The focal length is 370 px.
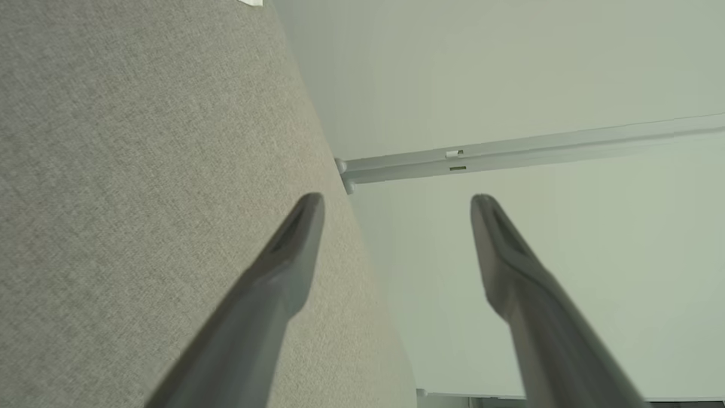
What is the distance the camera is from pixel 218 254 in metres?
0.235

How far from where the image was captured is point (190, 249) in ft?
0.707

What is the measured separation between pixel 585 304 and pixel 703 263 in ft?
0.864

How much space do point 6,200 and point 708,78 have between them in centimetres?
81.9

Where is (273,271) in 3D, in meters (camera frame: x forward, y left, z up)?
(0.085, 0.020, -0.015)

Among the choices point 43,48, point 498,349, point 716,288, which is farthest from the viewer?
point 498,349

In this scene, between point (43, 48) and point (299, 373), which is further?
point (299, 373)

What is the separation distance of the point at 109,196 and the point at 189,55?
0.334ft

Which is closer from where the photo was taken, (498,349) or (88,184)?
(88,184)

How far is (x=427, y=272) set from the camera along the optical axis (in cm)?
93.4

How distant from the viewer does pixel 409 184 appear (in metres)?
0.787

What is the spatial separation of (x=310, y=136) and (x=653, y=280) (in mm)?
861

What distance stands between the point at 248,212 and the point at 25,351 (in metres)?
0.141

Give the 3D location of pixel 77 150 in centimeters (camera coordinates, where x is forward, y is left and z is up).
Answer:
(16.2, 12.4, 2.3)

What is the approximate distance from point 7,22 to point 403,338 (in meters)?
1.122

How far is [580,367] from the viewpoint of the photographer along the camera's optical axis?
0.061 meters

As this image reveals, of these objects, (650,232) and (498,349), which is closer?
(650,232)

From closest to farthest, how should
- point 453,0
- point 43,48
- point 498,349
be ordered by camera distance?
point 43,48 < point 453,0 < point 498,349

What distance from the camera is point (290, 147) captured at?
13.06 inches

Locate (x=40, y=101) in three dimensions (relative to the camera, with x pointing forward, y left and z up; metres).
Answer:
(0.148, 0.131, 0.042)

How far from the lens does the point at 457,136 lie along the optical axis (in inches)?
27.13

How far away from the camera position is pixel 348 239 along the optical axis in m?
0.452

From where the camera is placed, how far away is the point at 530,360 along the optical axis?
69mm
